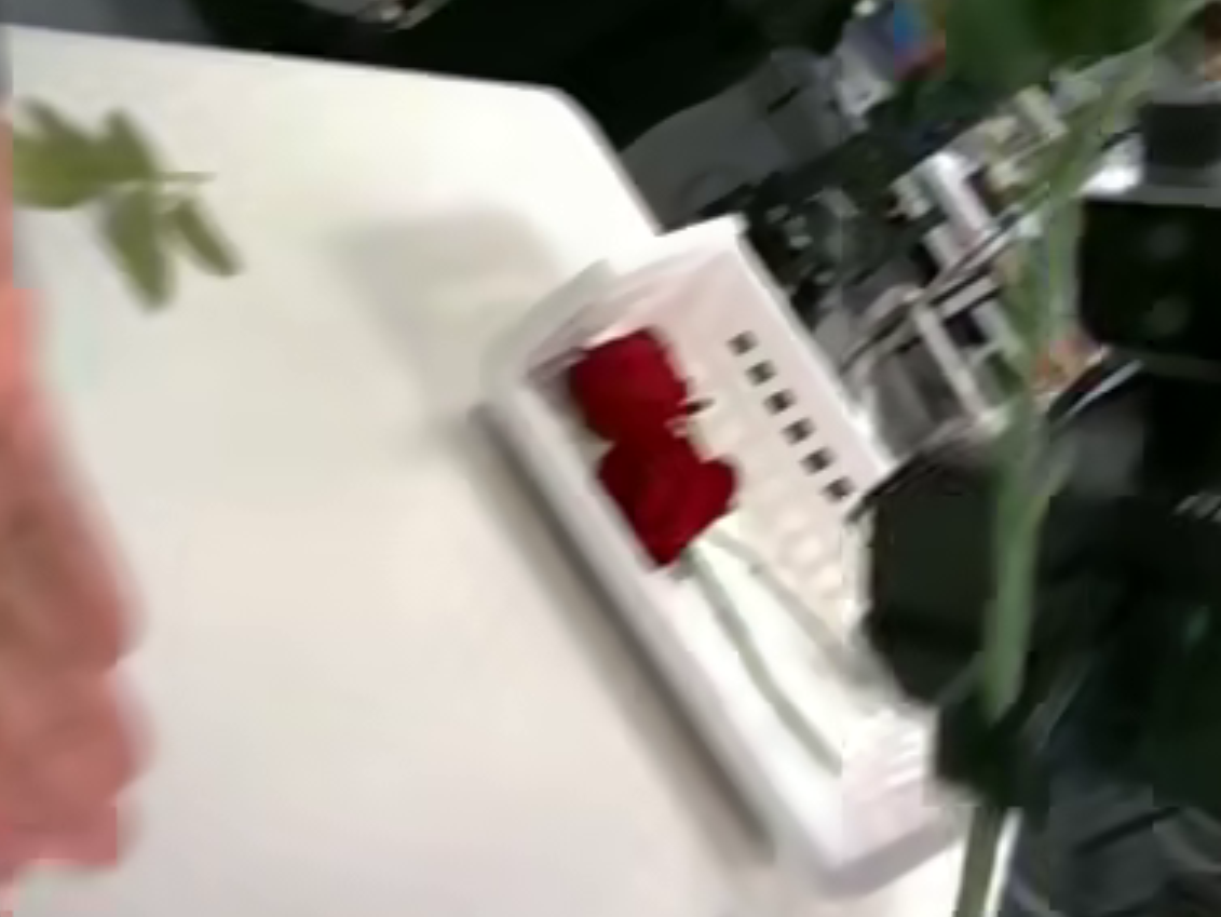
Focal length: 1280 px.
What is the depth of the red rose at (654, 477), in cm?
74.4
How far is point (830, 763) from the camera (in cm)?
79.7
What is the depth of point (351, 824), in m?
0.49
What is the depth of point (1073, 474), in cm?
27.7
